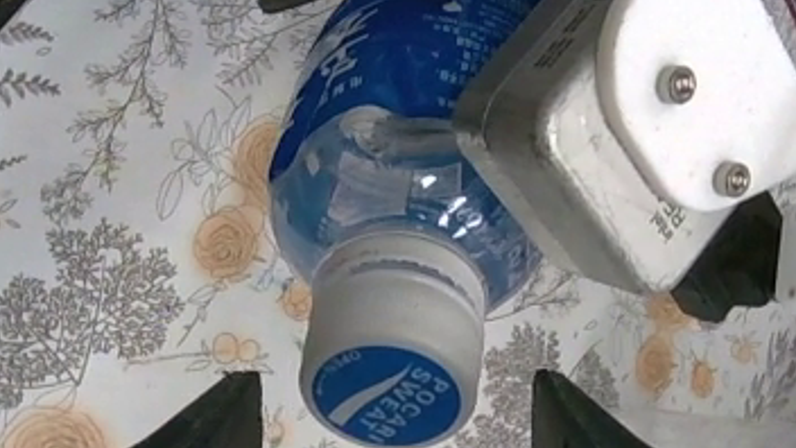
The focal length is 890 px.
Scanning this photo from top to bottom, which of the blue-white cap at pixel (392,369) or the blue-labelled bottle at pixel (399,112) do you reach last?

the blue-white cap

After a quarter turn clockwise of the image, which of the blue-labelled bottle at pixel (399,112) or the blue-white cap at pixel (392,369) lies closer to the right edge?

the blue-labelled bottle

